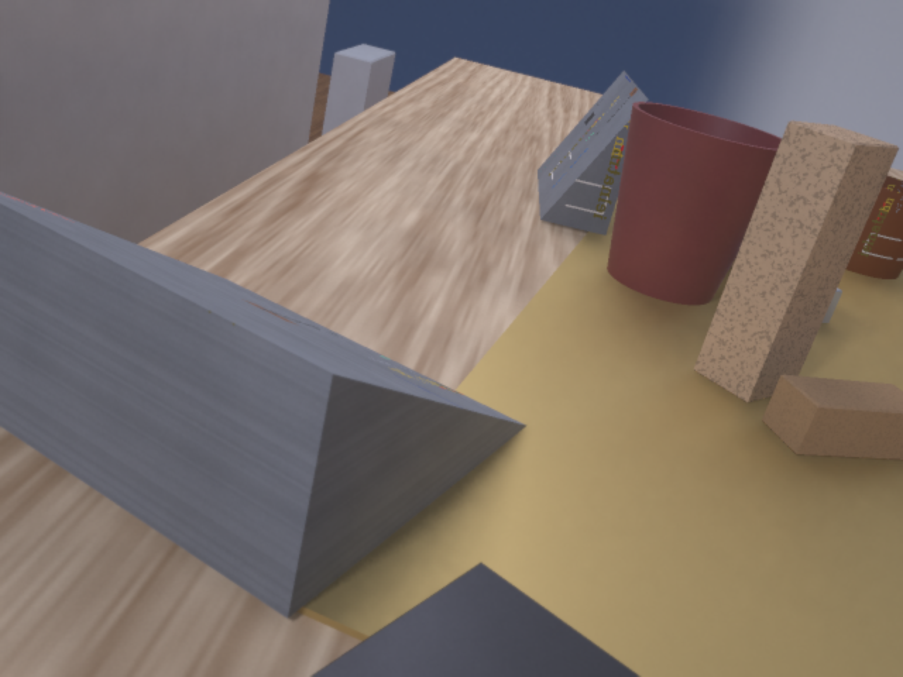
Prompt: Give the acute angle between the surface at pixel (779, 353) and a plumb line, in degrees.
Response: approx. 0 degrees

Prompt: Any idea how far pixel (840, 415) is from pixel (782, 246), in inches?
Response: approx. 2.8in

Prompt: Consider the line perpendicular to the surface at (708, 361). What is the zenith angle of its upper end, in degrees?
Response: approx. 90 degrees

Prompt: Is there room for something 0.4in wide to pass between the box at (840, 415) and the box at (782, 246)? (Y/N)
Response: Y

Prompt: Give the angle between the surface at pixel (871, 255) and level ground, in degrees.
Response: approx. 86 degrees

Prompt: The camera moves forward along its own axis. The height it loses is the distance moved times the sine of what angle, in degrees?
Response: approx. 24 degrees

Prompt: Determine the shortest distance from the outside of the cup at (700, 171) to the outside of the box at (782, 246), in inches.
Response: approx. 2.0in

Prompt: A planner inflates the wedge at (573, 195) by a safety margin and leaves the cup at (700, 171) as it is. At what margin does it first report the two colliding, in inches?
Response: approx. 1.2in

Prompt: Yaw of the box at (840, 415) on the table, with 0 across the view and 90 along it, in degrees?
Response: approx. 15 degrees

